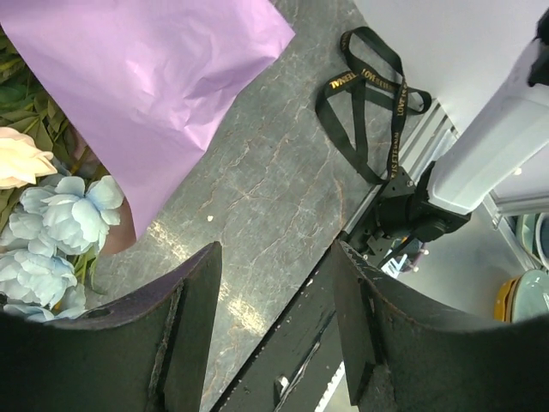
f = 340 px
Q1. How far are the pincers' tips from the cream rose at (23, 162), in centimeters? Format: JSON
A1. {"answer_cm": 19.9}

